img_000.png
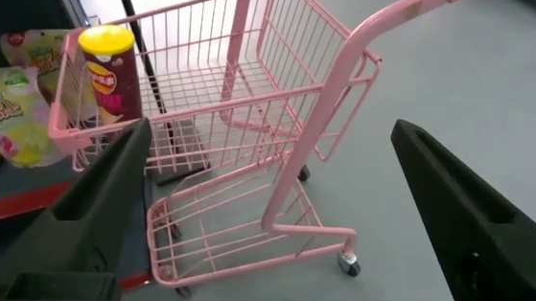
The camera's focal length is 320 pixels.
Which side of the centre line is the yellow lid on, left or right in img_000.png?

left

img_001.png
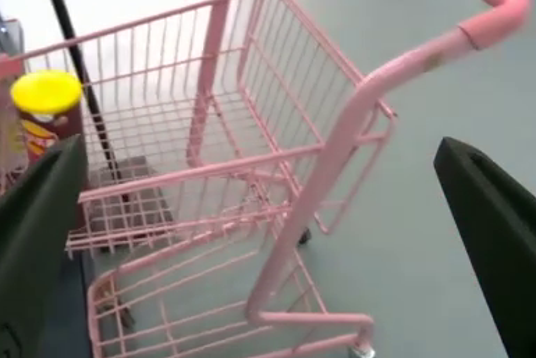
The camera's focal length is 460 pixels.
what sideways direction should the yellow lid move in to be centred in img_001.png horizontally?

right

